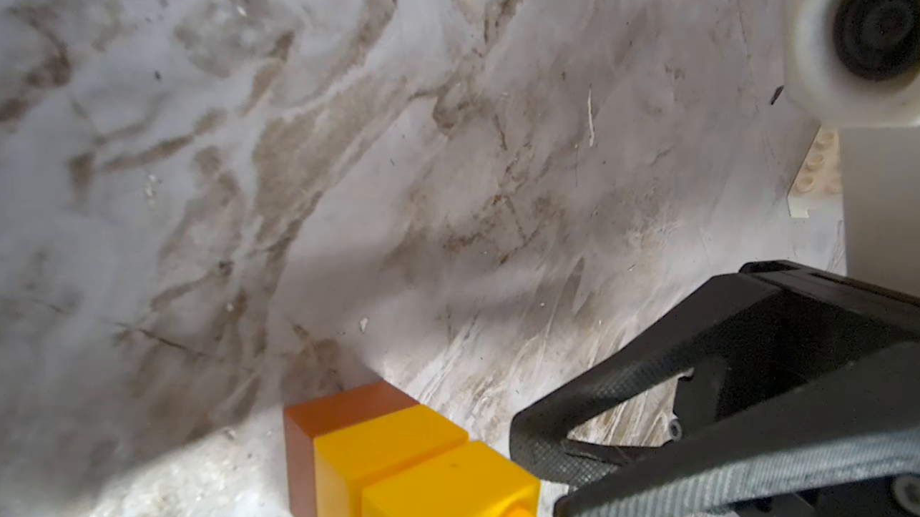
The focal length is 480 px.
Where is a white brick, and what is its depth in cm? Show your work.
Location: (815, 172)
Edges: (814, 136), (814, 210)
Apparent size = 210 − 136 = 74 px
Actual size ≈ 4.9 cm
Depth = focal length × actual size ÷ apparent size = 480 × 4.9 ÷ 74 = 31.8 cm
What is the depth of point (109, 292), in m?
0.098
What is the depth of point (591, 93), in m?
0.173
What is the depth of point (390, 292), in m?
0.140
